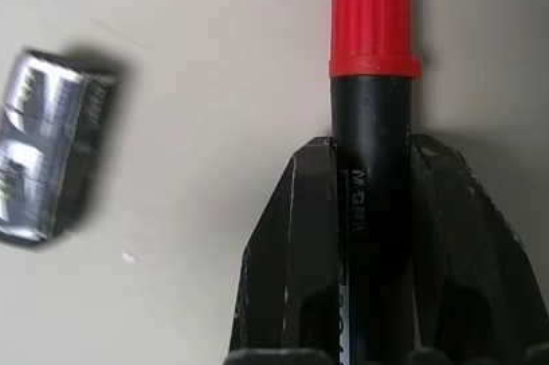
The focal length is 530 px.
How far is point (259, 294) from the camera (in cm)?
8.1
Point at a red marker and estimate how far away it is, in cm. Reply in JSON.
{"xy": [369, 73], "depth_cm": 11.1}
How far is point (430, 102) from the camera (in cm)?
12.6
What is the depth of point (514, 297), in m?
0.076
